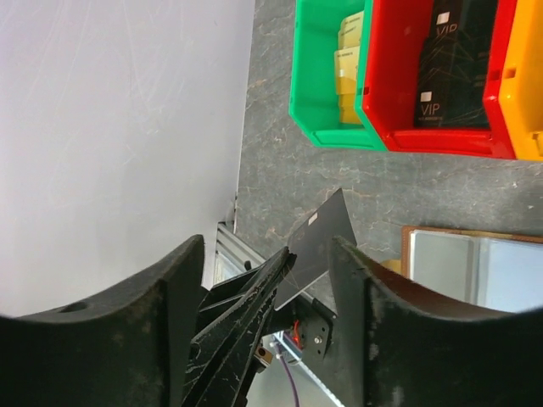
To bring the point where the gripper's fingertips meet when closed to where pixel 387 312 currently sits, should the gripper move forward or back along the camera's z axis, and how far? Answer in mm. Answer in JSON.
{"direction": "back", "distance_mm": 69}

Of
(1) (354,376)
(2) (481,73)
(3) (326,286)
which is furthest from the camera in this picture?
(3) (326,286)

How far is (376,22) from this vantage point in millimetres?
301

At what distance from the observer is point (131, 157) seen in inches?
25.99

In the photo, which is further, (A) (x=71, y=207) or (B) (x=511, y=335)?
(A) (x=71, y=207)

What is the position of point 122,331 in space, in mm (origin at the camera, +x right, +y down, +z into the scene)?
(-31, 26, 68)

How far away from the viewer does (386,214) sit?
399 millimetres

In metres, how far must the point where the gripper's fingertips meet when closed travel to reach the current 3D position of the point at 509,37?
0.215

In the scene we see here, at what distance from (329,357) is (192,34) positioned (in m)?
0.634

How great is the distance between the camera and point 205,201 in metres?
0.774

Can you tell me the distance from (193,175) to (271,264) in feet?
1.876

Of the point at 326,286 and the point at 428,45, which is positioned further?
the point at 326,286

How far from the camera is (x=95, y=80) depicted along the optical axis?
23.18 inches

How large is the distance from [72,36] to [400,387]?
0.682 meters

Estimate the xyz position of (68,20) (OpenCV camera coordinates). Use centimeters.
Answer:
(-33.4, -30.5, 54.4)

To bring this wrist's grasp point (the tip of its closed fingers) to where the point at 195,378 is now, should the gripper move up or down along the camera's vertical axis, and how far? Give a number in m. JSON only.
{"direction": "down", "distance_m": 0.079}

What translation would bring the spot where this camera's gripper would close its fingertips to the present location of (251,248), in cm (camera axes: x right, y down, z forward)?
(-3.6, 7.0, 52.9)

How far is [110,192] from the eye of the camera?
2.155ft

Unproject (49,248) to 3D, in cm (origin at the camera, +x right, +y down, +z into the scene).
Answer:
(-41.8, 8.2, 62.5)

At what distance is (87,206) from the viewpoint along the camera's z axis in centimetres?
64.1

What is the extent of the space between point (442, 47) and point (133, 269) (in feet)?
2.249

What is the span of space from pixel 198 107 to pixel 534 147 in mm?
599

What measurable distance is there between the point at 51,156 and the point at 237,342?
56.5 cm

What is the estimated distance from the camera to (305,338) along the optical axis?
527mm

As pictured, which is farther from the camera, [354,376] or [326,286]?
[326,286]

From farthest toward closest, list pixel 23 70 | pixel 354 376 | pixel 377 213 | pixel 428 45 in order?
pixel 23 70 > pixel 377 213 > pixel 428 45 > pixel 354 376

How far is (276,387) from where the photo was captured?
0.616 meters
